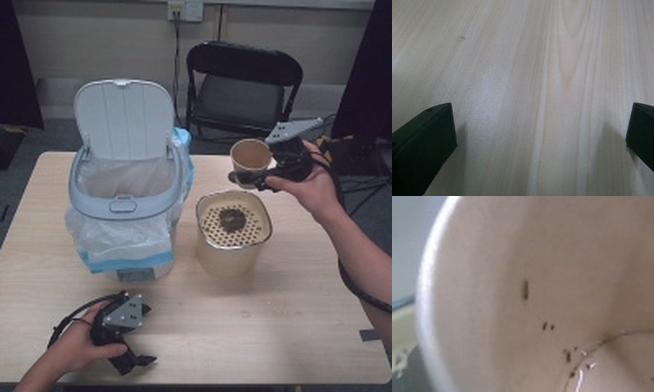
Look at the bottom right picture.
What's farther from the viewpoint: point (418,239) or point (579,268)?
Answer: point (418,239)
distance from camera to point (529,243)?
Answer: 10.6 centimetres
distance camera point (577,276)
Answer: 13.5 centimetres
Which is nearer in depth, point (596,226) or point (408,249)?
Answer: point (596,226)
